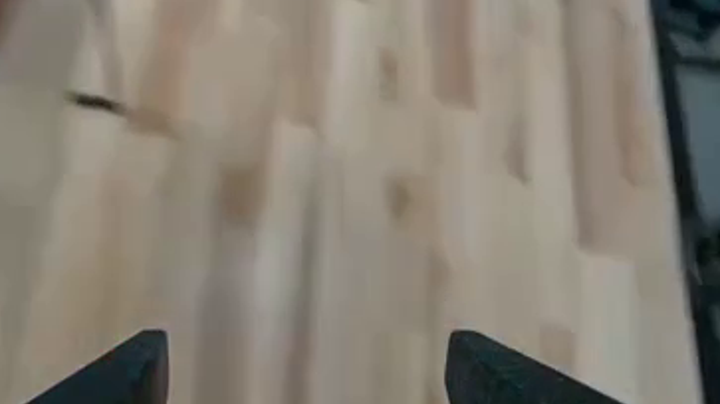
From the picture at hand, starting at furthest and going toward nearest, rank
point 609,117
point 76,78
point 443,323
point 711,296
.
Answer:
1. point 609,117
2. point 711,296
3. point 443,323
4. point 76,78

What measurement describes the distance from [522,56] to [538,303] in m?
0.243

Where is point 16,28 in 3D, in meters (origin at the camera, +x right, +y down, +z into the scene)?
(-0.202, -0.103, 0.359)

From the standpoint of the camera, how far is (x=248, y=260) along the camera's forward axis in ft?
1.622

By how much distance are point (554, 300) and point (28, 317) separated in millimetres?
413

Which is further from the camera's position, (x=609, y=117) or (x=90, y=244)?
(x=609, y=117)

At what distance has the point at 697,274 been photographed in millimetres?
580

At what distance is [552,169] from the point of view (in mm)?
604

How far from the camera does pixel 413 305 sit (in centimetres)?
51.6

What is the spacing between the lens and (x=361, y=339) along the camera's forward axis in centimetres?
49.3

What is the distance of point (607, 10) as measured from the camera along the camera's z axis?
702 mm

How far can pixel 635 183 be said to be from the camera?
0.621m

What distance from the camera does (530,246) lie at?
1.855ft

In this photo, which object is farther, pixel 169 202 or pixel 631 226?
pixel 631 226

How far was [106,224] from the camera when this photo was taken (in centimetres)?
47.5

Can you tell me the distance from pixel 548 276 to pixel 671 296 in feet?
0.359

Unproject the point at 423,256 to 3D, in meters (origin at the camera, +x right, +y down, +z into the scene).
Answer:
(0.049, 0.045, 0.536)

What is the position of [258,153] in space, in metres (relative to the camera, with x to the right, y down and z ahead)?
(-0.086, -0.040, 0.535)

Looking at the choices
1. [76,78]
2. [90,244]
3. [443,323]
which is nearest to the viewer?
[76,78]

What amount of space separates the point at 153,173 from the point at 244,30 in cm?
16.4

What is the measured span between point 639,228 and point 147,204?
0.422m

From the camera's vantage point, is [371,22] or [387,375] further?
[371,22]

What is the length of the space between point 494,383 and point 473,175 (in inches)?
19.54
